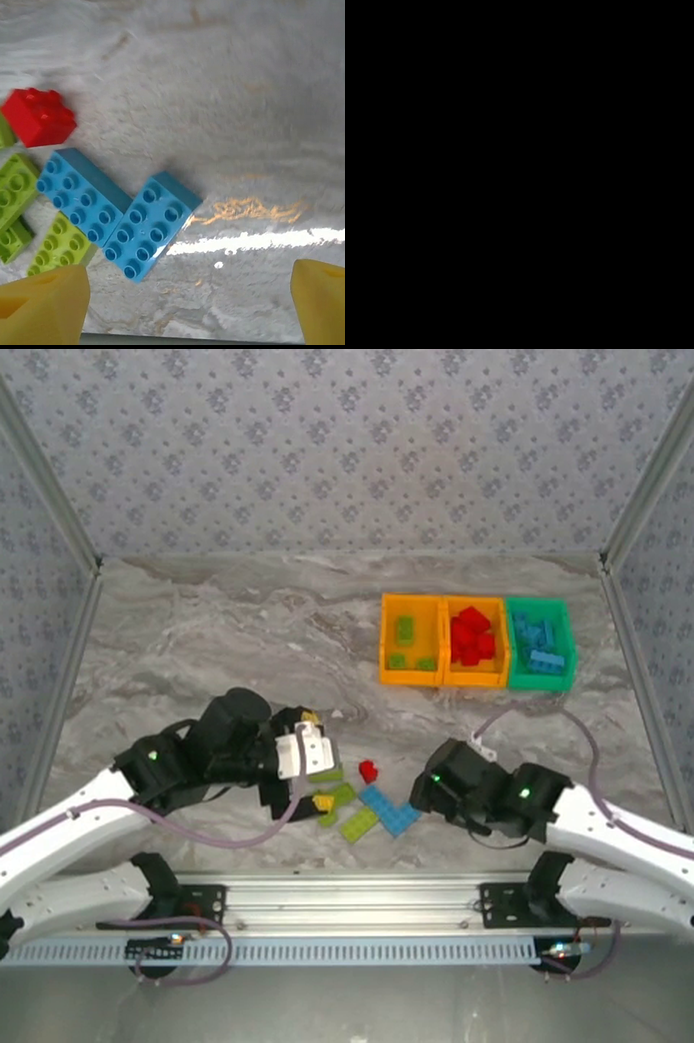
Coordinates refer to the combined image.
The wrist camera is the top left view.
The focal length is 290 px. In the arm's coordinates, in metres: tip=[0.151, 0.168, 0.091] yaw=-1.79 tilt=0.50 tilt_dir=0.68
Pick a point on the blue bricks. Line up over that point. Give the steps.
Blue bricks: at (149, 225)
Spot straight below the gripper: (243, 210)
Offset right in the image ≈ -0.050 m
Offset up in the image ≈ -0.008 m
Image right, in the arm's axes = (cos(yaw), sin(yaw)) = (cos(-1.79), sin(-1.79)) = (-0.217, -0.976)
Image up, in the arm's axes = (-sin(yaw), cos(yaw)) = (0.976, -0.217)
Move = offset right · image right + offset up · image up = -0.050 · (-0.217, -0.976) + (-0.008) · (0.976, -0.217) = (0.003, 0.051) m
Goal = tip + move = (0.151, 0.168) + (0.003, 0.051) = (0.154, 0.219) m
Length of the move = √(0.003² + 0.051²) = 0.051 m
Already lined up (within 0.02 m)? 0.051 ≥ 0.02, so no
